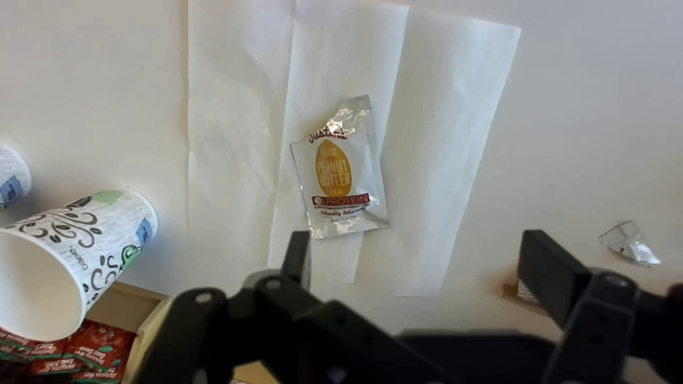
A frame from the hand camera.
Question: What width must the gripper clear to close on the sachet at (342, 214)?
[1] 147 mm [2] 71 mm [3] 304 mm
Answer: 2

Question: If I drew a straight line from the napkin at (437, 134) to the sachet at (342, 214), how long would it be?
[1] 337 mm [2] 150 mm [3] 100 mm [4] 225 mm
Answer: 3

